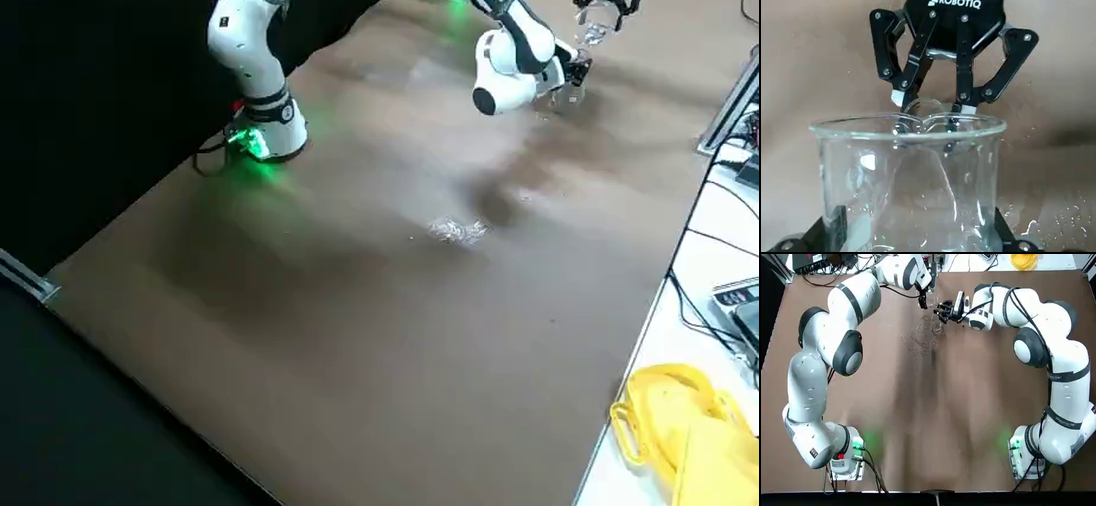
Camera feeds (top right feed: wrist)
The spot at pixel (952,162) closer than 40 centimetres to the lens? yes
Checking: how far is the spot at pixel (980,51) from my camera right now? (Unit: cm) Depth: 19.1 centimetres.
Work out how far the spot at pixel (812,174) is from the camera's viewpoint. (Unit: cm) About 36.2 centimetres from the camera.
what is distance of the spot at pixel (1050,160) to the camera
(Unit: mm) Around 321 millimetres.
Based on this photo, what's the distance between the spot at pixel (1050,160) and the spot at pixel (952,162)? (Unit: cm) Roughly 16.0 centimetres.
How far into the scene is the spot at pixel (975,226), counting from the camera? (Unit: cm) About 24.5 centimetres.
